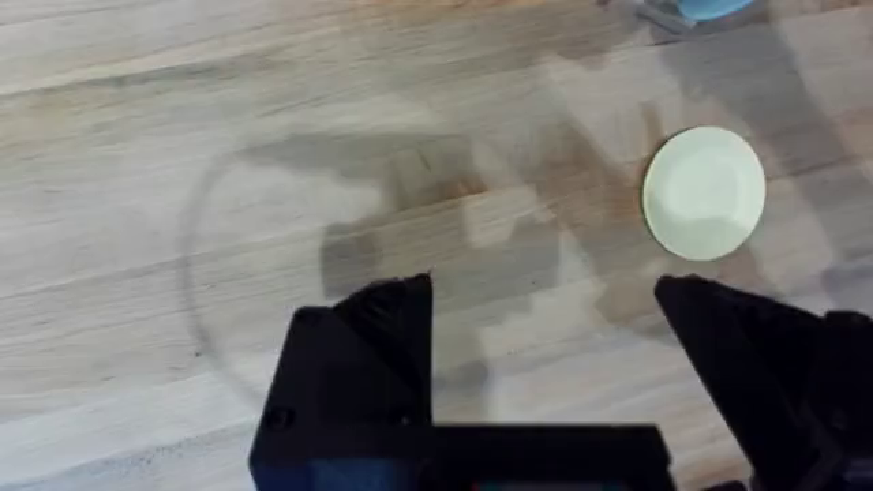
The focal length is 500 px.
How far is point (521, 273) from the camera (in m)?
0.419
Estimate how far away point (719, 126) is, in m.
0.431
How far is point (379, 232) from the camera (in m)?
0.397
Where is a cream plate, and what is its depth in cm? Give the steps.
Location: (704, 186)
Edges: (703, 127), (703, 259)
Span in pixels = 259 - 127 = 132 px
Physical span ≈ 11.4 cm
Depth = focal length · physical span / span in pixels = 500 · 11.4 / 132 = 43.2 cm
